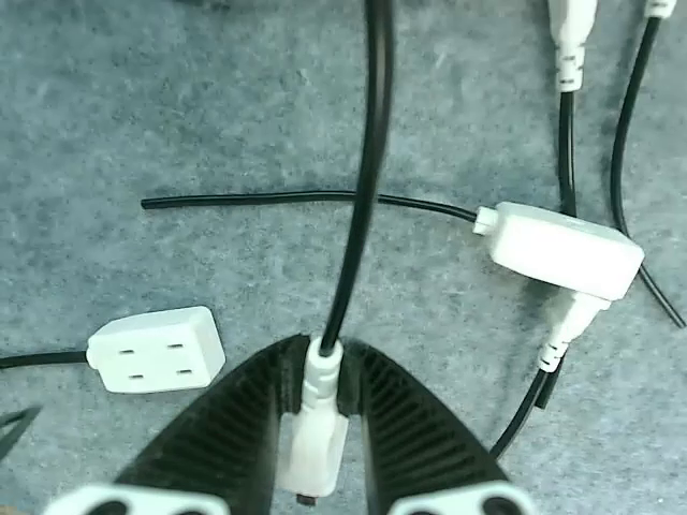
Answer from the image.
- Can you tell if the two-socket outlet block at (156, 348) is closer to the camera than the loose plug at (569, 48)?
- nope
